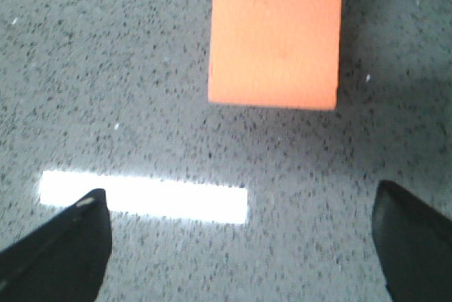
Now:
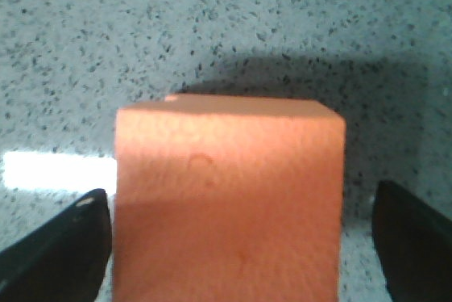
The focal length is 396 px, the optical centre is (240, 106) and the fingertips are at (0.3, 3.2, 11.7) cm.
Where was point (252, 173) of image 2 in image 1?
[289, 9]
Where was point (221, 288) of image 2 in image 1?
[271, 75]
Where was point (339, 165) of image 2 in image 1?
[338, 3]
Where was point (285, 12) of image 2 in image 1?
out of view
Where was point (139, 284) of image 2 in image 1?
[224, 72]
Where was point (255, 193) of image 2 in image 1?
[289, 20]
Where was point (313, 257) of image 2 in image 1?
[323, 55]
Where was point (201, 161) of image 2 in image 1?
[260, 3]
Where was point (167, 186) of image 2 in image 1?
[240, 17]
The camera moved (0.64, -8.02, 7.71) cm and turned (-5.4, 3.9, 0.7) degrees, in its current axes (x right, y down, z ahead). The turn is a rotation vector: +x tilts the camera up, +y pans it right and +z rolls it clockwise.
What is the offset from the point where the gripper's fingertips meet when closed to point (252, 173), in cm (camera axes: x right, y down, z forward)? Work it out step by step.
In image 1: (289, 9)
Lens distortion: small
Without the rotation = (289, 9) rotated by (5.4, -3.9, -0.7) degrees = (261, -31)
Disparity in y = -31 - 173 = -204 px
Pixels from centre = -31 - 106 = -137 px
Depth = (focal length × move down - pixels from centre × move ahead) / disparity = (396 × (-8.02) - (-137) × 7.71) / (-204) = (-3175.92 - (-1056.27)) / (-204) = -2119.65 / (-204) = 10.4 cm
Right of the camera = (x - centre x) × depth / focal length = (252 - 240) × 10.4 / 396 = 0.3 cm
Down from the camera = (y - centre y) × depth / focal length = (173 - 106) × 10.4 / 396 = 1.8 cm
Offset = (right, down, depth) - fingertips = (0.3, 1.8, 10.4) - (0.3, 3.2, 11.7) = (0.0, -1.4, -1.3) cm
Would the fingertips close on that exact spot? maybe
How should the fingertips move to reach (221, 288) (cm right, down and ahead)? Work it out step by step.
In image 1: (271, 75)
Lens distortion: small
Without the rotation = (271, 75) rotated by (5.4, -3.9, -0.7) degrees = (244, 37)
Disparity in y = 37 - 288 = -251 px
Pixels from centre = 37 - 106 = -69 px
Depth = (focal length × move down - pixels from centre × move ahead) / disparity = (396 × (-8.02) - (-69) × 7.71) / (-251) = (-3175.92 - (-531.99)) / (-251) = -2643.93 / (-251) = 10.5 cm
Right of the camera = (x - centre x) × depth / focal length = (221 - 240) × 10.5 / 396 = -0.5 cm
Down from the camera = (y - centre y) × depth / focal length = (288 - 106) × 10.5 / 396 = 4.8 cm
Offset = (right, down, depth) - fingertips = (-0.5, 4.8, 10.5) - (0.3, 3.2, 11.7) = (-0.8, 1.6, -1.2) cm
Would the fingertips close on that exact spot? maybe
